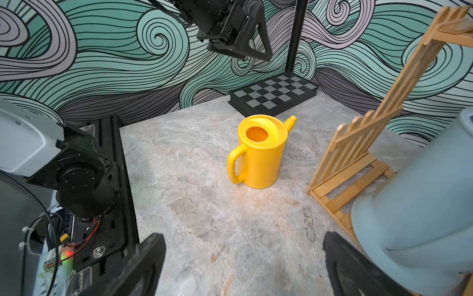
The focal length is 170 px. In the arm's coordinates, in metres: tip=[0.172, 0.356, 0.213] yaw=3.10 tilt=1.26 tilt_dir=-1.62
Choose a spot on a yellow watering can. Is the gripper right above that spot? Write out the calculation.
Yellow watering can: at (263, 133)
Going straight down, the gripper lands at: (238, 294)
Offset right in the image ≈ 0.045 m
Offset up in the image ≈ 0.219 m
Image right, in the arm's axes = (cos(yaw), sin(yaw)) = (cos(3.10), sin(3.10)) = (-0.999, 0.042)
Image up, in the arm's axes = (-sin(yaw), cos(yaw)) = (-0.042, -0.999)
Move = offset right · image right + offset up · image up = 0.045 · (-0.999, 0.042) + 0.219 · (-0.042, -0.999) = (-0.054, -0.217) m
New position = tip + move = (0.172, 0.356) + (-0.054, -0.217) = (0.118, 0.139) m
Distance to move = √((-0.054)² + (-0.217)²) = 0.224 m
Lined up (within 0.02 m)? 0.224 ≥ 0.02, so no
